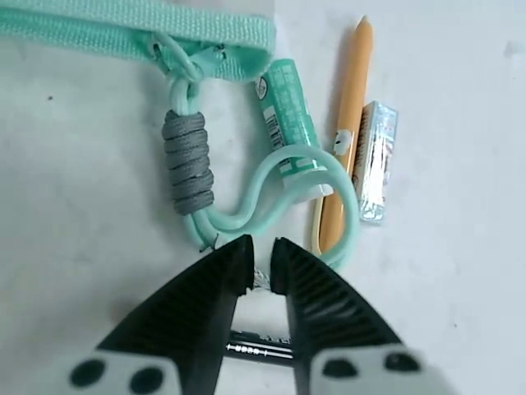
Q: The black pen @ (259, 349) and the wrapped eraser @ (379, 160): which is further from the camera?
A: The wrapped eraser.
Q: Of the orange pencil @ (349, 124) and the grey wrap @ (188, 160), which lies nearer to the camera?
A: The grey wrap.
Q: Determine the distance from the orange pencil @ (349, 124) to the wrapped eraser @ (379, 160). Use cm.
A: Approx. 2 cm.
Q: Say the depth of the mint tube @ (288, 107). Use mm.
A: Approx. 149 mm.
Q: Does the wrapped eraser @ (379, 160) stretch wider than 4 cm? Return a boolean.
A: False
